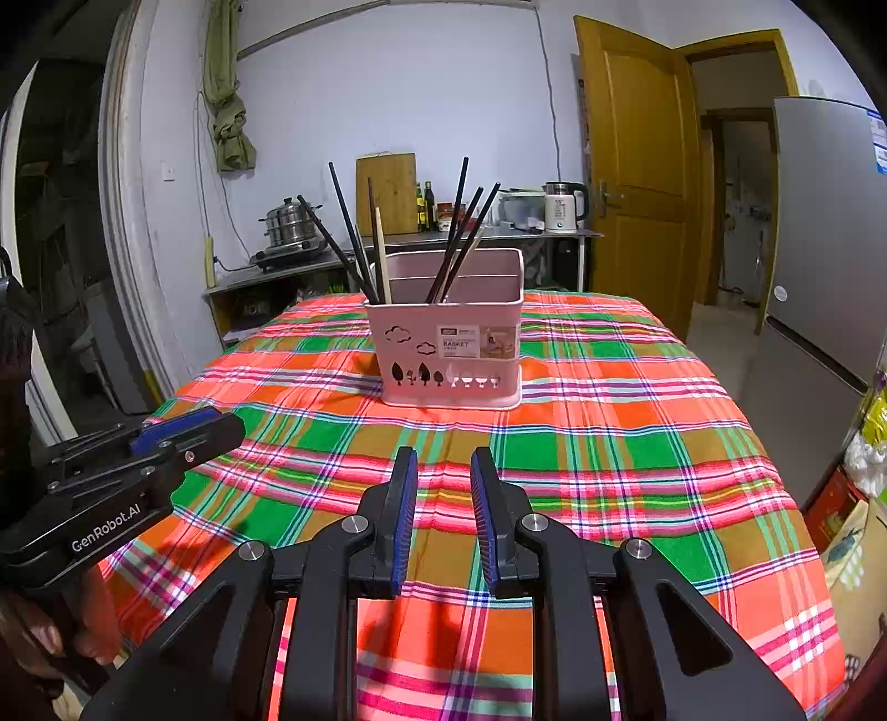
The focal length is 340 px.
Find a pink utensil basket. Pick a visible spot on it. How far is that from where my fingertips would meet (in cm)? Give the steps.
Where the fingertips would meet: pixel (443, 466), depth ≈ 12.9 cm
Pink utensil basket: pixel (450, 354), depth ≈ 31.9 cm
Ahead = object depth − fingertip depth = 31.9 − 12.9 = 19.0 cm
Right of the fingertips ≈ 0.9 cm
Down from the fingertips ≈ -5.3 cm
Distance = √(ahead² + right² + down²) = √(19.0² + 0.9² + (-5.3)²) = 19.7 cm
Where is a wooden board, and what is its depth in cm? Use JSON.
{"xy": [392, 173], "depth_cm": 153.4}
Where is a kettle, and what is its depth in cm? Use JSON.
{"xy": [561, 218], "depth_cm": 133.6}
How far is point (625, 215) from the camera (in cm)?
142.5
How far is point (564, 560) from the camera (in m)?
0.06
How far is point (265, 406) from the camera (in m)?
0.36
